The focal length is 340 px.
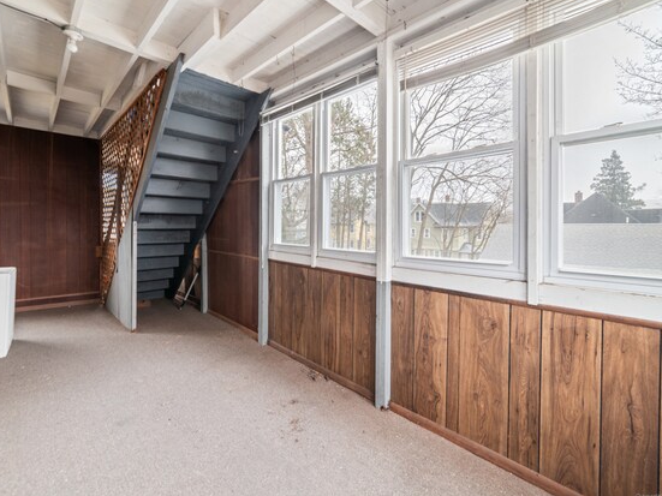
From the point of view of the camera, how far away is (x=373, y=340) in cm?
243

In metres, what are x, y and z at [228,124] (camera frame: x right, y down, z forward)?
(-1.07, -1.29, 3.52)

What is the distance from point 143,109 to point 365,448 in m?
3.47

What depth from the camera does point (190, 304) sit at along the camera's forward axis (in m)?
4.85

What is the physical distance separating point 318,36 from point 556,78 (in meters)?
1.60

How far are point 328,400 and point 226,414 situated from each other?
69 centimetres

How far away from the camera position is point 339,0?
1.94 metres

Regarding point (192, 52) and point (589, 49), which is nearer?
point (589, 49)

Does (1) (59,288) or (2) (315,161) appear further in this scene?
(1) (59,288)

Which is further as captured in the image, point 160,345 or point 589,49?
point 160,345

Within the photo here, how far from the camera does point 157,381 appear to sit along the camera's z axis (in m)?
2.60

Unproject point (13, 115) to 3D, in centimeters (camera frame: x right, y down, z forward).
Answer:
(-417, -174, 430)

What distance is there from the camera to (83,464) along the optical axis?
1674mm

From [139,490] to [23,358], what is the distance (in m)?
2.32

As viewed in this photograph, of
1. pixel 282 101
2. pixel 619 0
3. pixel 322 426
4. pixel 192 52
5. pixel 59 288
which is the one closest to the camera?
pixel 619 0

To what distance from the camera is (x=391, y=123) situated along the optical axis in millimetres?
2251

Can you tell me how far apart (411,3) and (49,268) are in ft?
18.1

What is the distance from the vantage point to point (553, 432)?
1.67 meters

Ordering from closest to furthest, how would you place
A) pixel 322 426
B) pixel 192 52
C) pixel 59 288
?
pixel 322 426 < pixel 192 52 < pixel 59 288

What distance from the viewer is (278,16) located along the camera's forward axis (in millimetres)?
2303

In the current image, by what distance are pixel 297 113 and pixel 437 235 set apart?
1.72m

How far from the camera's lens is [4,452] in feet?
5.68

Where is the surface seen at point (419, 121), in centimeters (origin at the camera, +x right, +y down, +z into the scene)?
(56, -81, 221)
